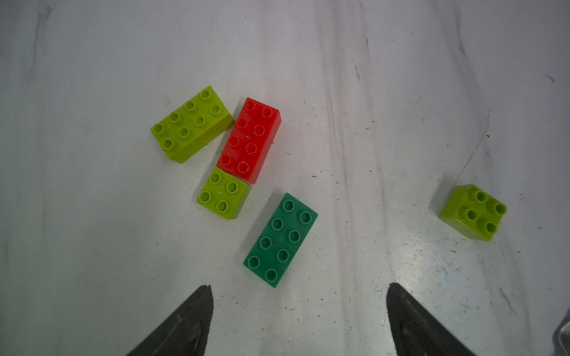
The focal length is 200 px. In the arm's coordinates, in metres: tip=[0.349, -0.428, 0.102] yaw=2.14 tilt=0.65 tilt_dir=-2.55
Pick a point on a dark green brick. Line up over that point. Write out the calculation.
Dark green brick: pixel (280, 240)
Spot straight below the gripper: (296, 259)
Offset right in the picture ≈ -0.011 m
Offset up in the picture ≈ 0.016 m
Picture right, in the arm's axes = (cos(yaw), sin(yaw)) = (cos(2.14), sin(2.14)) = (-0.539, 0.842)
Picture up, in the arm's axes = (-sin(yaw), cos(yaw)) = (-0.842, -0.539)
Move = offset right × picture right + offset up × picture up = -0.011 × (-0.539, 0.842) + 0.016 × (-0.842, -0.539) = (-0.008, -0.018) m
Goal = tip + move = (0.349, -0.428) + (-0.008, -0.018) = (0.341, -0.446) m
Distance to move = √((-0.008)² + (-0.018)²) = 0.01970 m
Lined up already (within 0.02 m)? 0.01970 < 0.02, so yes
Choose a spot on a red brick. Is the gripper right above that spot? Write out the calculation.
Red brick: pixel (249, 140)
Spot straight below the gripper: (296, 259)
Offset right in the picture ≈ -0.038 m
Offset up in the picture ≈ 0.092 m
Picture right, in the arm's axes = (cos(yaw), sin(yaw)) = (cos(2.14), sin(2.14)) = (-0.539, 0.842)
Picture up, in the arm's axes = (-sin(yaw), cos(yaw)) = (-0.842, -0.539)
Move = offset right × picture right + offset up × picture up = -0.038 × (-0.539, 0.842) + 0.092 × (-0.842, -0.539) = (-0.057, -0.082) m
Goal = tip + move = (0.349, -0.428) + (-0.057, -0.082) = (0.292, -0.510) m
Distance to move = √((-0.057)² + (-0.082)²) = 0.100 m
Lined up (within 0.02 m)? 0.100 ≥ 0.02, so no
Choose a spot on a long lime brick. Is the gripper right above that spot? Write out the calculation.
Long lime brick: pixel (191, 123)
Spot straight below the gripper: (296, 259)
Offset right in the picture ≈ -0.089 m
Offset up in the picture ≈ 0.107 m
Picture right, in the arm's axes = (cos(yaw), sin(yaw)) = (cos(2.14), sin(2.14)) = (-0.539, 0.842)
Picture up, in the arm's axes = (-sin(yaw), cos(yaw)) = (-0.842, -0.539)
Move = offset right × picture right + offset up × picture up = -0.089 × (-0.539, 0.842) + 0.107 × (-0.842, -0.539) = (-0.042, -0.133) m
Goal = tip + move = (0.349, -0.428) + (-0.042, -0.133) = (0.307, -0.561) m
Distance to move = √((-0.042)² + (-0.133)²) = 0.139 m
Lined up (within 0.02 m)? 0.139 ≥ 0.02, so no
